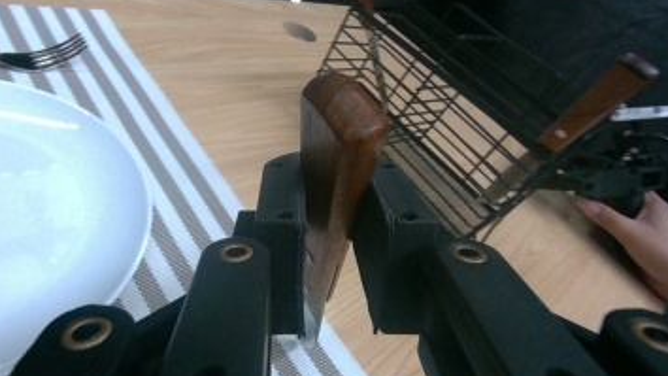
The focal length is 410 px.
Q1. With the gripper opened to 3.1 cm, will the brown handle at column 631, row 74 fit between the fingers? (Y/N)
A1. Y

